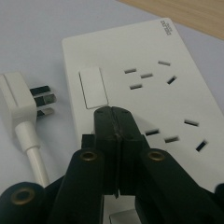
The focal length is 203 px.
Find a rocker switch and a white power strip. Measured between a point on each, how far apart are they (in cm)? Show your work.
Rocker switch: pixel (93, 87), depth ≈ 13.0 cm
White power strip: pixel (156, 107), depth ≈ 12.2 cm
Difference in the image plane ≈ 4.0 cm
Depth difference = 13.0 − 12.2 = 0.8 cm
Straight-line distance = √(difference in the image plane² + depth difference²) = √(4.0² + 0.8²) = 4.1 cm
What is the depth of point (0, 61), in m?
0.178
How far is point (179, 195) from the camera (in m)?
0.054
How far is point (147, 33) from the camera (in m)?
0.148
